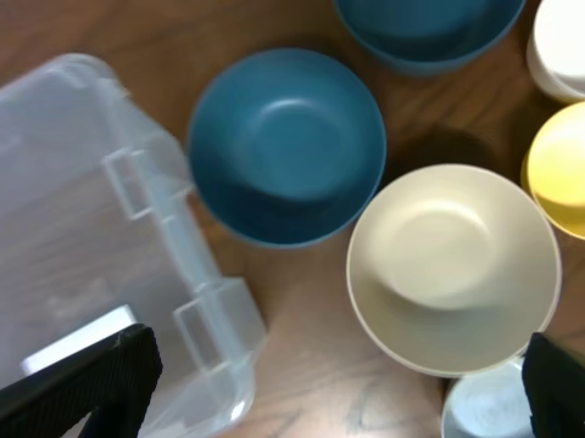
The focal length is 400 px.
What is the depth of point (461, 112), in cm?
38.6
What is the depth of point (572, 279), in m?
0.371
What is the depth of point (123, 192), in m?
0.395
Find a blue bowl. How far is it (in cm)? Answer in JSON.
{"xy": [285, 141], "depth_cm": 39.5}
